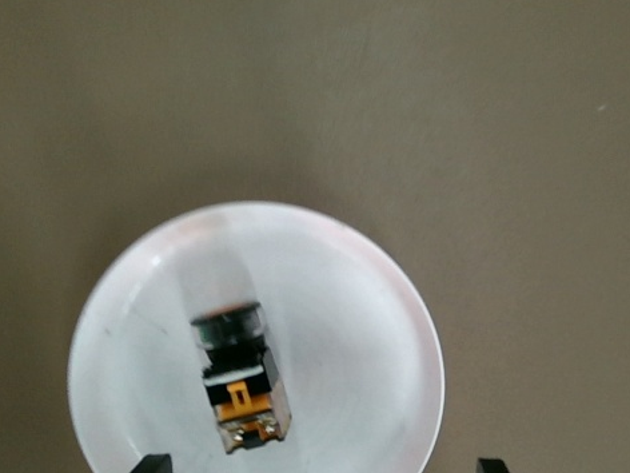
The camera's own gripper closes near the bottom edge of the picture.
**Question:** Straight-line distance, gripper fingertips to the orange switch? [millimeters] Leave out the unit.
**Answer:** 89

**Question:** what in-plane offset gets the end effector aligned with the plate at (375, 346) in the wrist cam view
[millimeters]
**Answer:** 18 to the right, then 14 up

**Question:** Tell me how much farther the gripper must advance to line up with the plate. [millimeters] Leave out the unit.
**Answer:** 110

